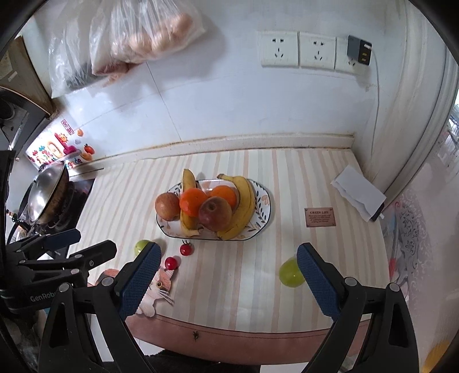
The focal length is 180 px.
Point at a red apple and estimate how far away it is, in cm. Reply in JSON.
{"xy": [215, 214], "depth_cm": 31.8}
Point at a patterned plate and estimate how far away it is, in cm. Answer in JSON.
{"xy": [265, 212], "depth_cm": 38.4}
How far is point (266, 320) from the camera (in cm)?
27.4
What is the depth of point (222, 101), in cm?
41.5
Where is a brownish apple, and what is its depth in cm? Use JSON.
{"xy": [167, 206], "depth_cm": 38.4}
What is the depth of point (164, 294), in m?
0.333
